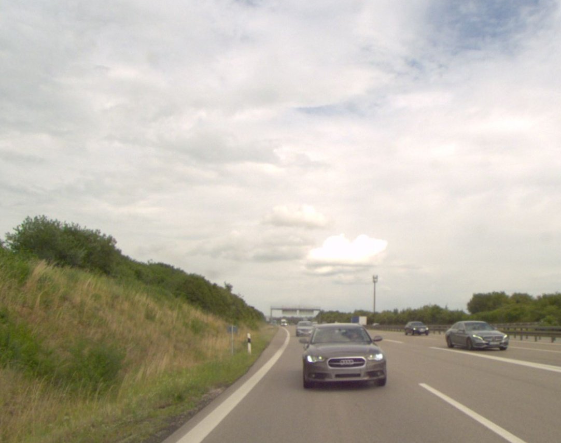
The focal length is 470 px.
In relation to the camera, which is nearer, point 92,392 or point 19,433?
point 19,433

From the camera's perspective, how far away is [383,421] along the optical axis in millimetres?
6963

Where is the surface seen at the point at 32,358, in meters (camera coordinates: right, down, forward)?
(-5.90, 3.34, 11.69)

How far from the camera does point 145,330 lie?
2233 cm

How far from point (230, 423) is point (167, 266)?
61.4 metres

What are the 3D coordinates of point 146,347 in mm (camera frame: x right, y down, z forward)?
(-5492, 5275, 19760)

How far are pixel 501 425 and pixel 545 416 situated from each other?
100 cm

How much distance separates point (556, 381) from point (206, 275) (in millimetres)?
48662

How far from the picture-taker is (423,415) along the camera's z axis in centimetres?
729

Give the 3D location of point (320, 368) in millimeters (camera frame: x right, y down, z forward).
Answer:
(861, 3083, 9584)

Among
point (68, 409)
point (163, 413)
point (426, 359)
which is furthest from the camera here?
point (426, 359)

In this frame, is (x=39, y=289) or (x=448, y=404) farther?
(x=39, y=289)

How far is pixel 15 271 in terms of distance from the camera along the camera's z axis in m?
18.9

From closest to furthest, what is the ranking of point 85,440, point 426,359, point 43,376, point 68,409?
1. point 85,440
2. point 68,409
3. point 43,376
4. point 426,359

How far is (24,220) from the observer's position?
4429 centimetres

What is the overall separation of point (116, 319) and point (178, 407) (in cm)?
1299

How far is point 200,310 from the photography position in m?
47.4

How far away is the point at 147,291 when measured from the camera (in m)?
36.2

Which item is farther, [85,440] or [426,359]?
[426,359]

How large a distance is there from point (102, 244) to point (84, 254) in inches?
176

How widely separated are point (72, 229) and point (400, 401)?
4268 cm

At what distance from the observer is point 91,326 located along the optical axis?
17.9 metres

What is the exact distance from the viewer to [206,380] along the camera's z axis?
12.6 m
